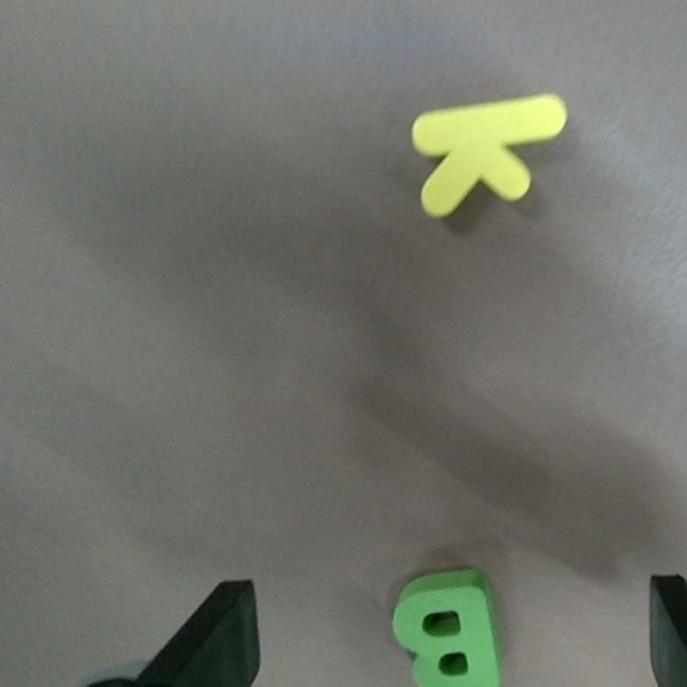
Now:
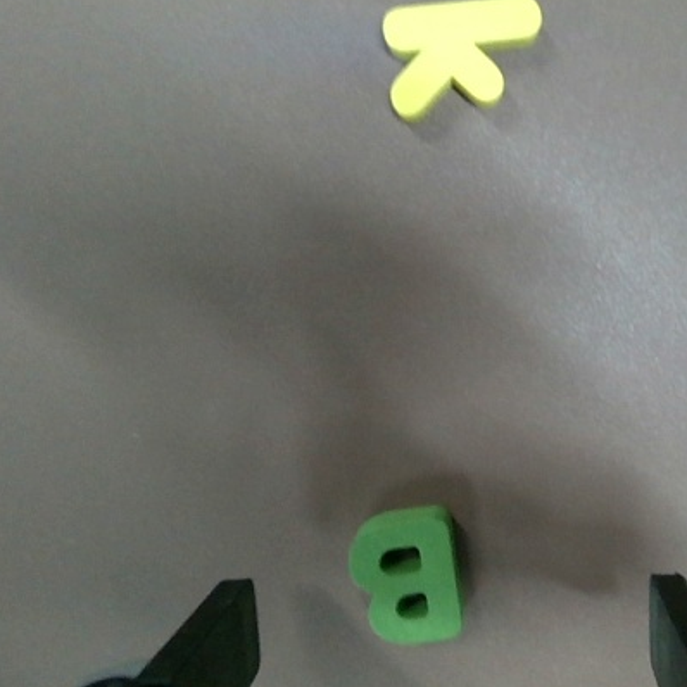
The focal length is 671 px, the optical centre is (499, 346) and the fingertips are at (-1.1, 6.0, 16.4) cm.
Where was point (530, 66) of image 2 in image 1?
[557, 161]
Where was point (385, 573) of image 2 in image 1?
[428, 634]
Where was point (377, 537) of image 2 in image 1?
[420, 601]
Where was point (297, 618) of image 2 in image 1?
[348, 669]
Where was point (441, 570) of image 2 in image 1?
[479, 632]
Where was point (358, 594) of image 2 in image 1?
[403, 652]
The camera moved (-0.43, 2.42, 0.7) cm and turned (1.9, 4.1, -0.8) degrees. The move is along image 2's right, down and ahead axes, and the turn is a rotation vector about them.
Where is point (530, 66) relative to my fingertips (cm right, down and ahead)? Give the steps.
Same point in image 1: (557, 161)
Lens distortion: small
Without the rotation = (557, 161) rotated by (-1.9, -4.1, 0.8) degrees = (511, 186)
Parallax in y = 186 - 66 = 120 px
Pixels from centre = 186 - 346 = -160 px
Depth = (focal length · move down - pixels from centre · move ahead) / parallax = (671 · 2.42 - (-160) · 0.7) / 120 = (1623.82 - (-112)) / 120 = 1735.82 / 120 = 14.5 cm
Right of the camera = (x - centre x) · depth / focal length = (530 - 499) · 14.5 / 671 = 0.7 cm
Down from the camera = (y - centre y) · depth / focal length = (66 - 346) · 14.5 / 671 = -6.1 cm
Offset = (right, down, depth) - fingertips = (0.7, -6.1, 14.5) - (-1.1, 6.0, 16.4) = (1.8, -12.1, -1.9) cm
Between the fingers? no
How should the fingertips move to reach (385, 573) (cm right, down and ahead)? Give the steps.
Same point in image 1: (428, 634)
Lens distortion: small
Without the rotation = (428, 634) rotated by (-1.9, -4.1, 0.8) degrees = (373, 663)
Parallax in y = 663 - 573 = 90 px
Pixels from centre = 663 - 346 = 317 px
Depth = (focal length · move down - pixels from centre · move ahead) / parallax = (671 · 2.42 - 317 · 0.7) / 90 = (1623.82 - 221.9) / 90 = 1401.92 / 90 = 15.6 cm
Right of the camera = (x - centre x) · depth / focal length = (385 - 499) · 15.6 / 671 = -2.7 cm
Down from the camera = (y - centre y) · depth / focal length = (573 - 346) · 15.6 / 671 = 5.3 cm
Offset = (right, down, depth) - fingertips = (-2.7, 5.3, 15.6) - (-1.1, 6.0, 16.4) = (-1.6, -0.7, -0.8) cm
Between the fingers? yes
